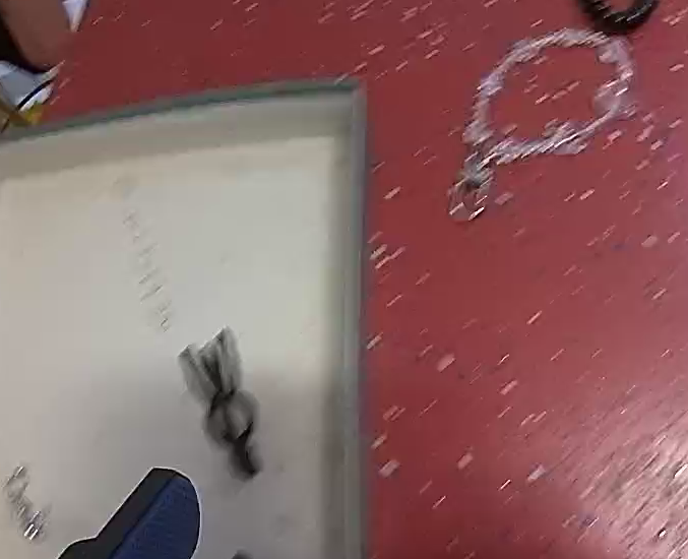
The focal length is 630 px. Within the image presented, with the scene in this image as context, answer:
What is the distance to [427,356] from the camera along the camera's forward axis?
225 mm

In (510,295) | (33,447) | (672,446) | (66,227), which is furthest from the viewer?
(66,227)

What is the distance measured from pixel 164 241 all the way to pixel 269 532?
4.98 inches

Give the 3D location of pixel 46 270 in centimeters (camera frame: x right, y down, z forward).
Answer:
(-14.2, -0.5, 27.4)

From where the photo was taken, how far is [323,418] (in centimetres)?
22.2

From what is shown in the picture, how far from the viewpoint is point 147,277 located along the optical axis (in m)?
0.26

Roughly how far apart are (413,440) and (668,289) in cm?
11.0

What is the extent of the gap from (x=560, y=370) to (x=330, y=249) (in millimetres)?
98

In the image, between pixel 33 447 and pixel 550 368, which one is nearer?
pixel 550 368

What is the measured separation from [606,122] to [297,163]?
0.13 meters

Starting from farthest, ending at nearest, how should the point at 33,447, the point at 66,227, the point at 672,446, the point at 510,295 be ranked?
1. the point at 66,227
2. the point at 33,447
3. the point at 510,295
4. the point at 672,446

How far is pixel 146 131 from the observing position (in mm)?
263

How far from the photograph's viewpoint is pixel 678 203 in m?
0.22

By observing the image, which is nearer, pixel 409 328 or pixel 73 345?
pixel 409 328

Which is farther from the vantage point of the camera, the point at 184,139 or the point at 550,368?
the point at 184,139

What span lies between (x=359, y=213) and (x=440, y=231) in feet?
0.12

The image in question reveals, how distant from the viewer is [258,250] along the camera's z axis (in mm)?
250

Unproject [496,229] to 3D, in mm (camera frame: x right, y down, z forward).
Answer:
(58, -19, 235)

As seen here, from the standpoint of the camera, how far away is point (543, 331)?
21.8cm

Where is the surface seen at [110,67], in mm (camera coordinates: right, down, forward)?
(-131, -114, 315)

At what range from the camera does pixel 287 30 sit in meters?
0.29

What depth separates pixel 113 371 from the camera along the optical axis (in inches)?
9.75

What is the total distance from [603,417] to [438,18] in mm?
193
